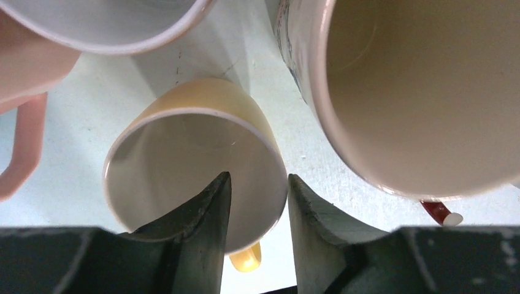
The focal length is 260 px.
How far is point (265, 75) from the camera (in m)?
0.198
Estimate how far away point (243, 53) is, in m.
0.189
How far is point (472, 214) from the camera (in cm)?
28.7
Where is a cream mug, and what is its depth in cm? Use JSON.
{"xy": [199, 135], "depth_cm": 20.3}
